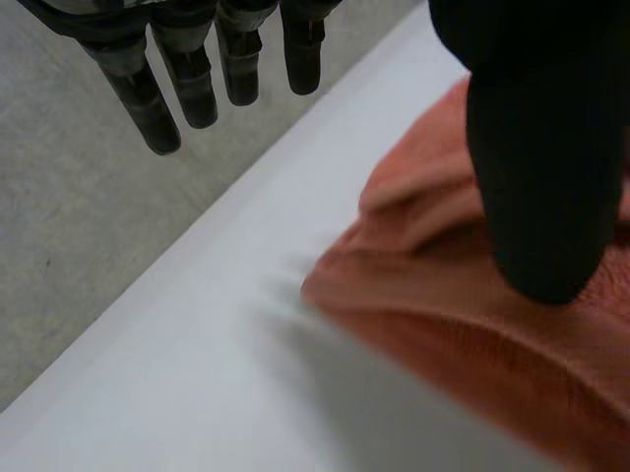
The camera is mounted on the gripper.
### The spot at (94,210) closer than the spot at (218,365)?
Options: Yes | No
No

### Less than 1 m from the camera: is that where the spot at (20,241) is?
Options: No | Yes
Yes

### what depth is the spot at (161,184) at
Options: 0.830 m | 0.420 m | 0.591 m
0.591 m

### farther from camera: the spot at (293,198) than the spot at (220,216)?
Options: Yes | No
No

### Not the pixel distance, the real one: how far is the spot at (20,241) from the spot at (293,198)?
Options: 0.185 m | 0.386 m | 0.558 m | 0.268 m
0.386 m

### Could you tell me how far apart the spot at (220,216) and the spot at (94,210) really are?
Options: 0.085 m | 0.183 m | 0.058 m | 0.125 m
0.183 m

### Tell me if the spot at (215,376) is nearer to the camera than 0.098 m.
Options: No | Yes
No

